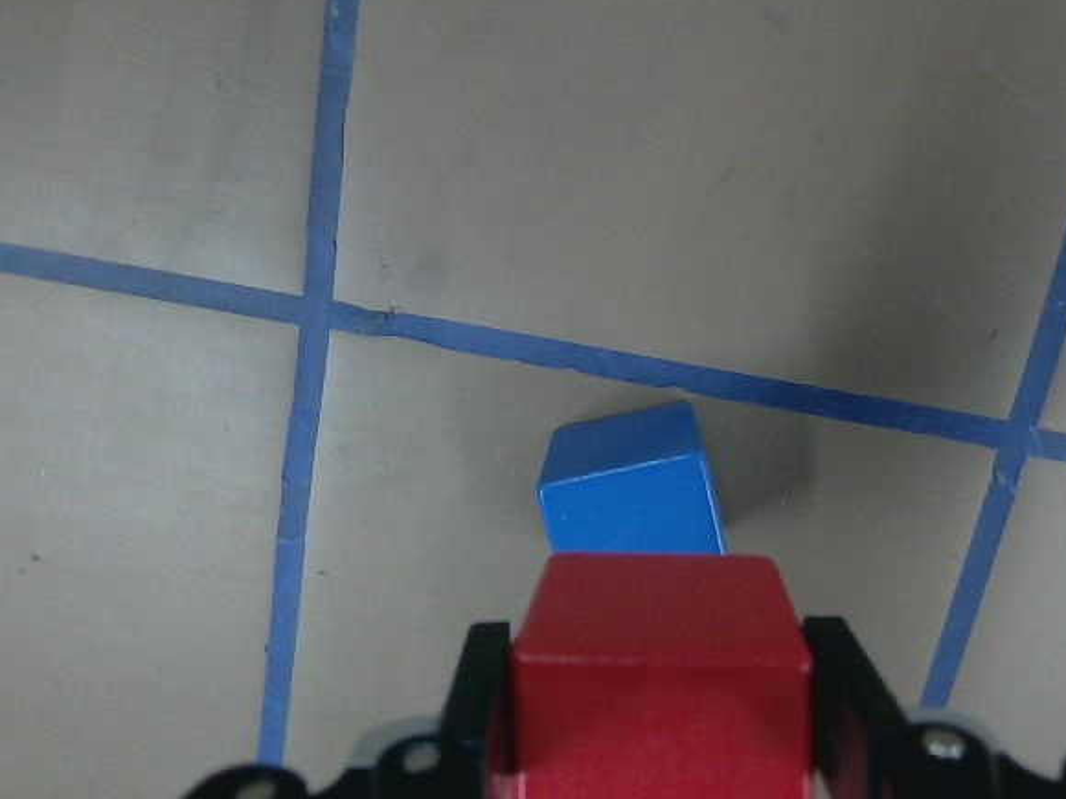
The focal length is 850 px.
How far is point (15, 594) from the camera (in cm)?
31.3
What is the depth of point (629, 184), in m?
0.27
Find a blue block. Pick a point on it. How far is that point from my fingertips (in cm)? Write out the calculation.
Where the fingertips would meet: at (654, 665), depth ≈ 16.0 cm
Blue block: at (627, 487), depth ≈ 24.2 cm
Ahead = object depth - fingertip depth = 24.2 - 16.0 = 8.2 cm
Right of the fingertips ≈ -0.2 cm
Down from the fingertips ≈ -2.1 cm
Distance = √(ahead² + right² + down²) = √(8.2² + (-0.2)² + (-2.1)²) = 8.5 cm
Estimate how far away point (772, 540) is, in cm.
29.6
